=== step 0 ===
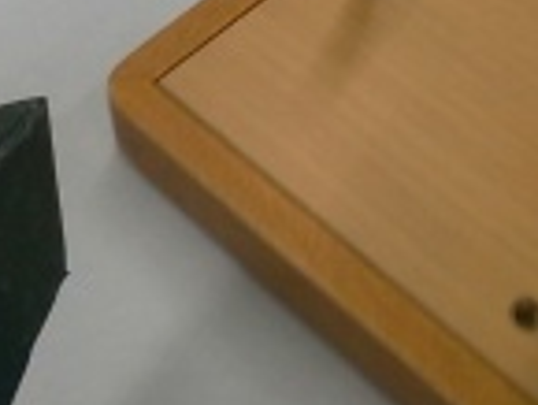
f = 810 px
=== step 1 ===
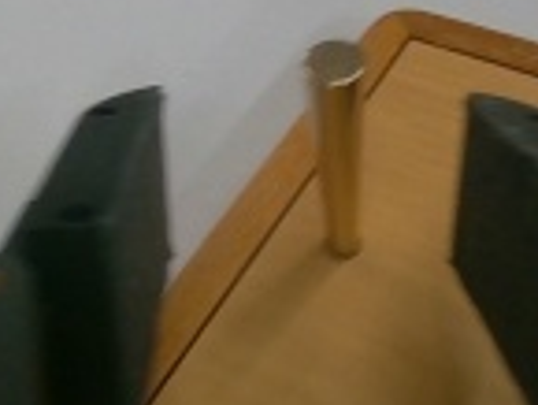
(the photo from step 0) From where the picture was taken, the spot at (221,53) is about 15.6 cm away.
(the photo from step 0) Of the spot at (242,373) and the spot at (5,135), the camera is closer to the spot at (5,135).
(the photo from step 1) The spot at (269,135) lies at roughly 16.5 cm from the camera.
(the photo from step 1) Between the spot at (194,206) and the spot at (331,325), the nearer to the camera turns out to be the spot at (331,325).
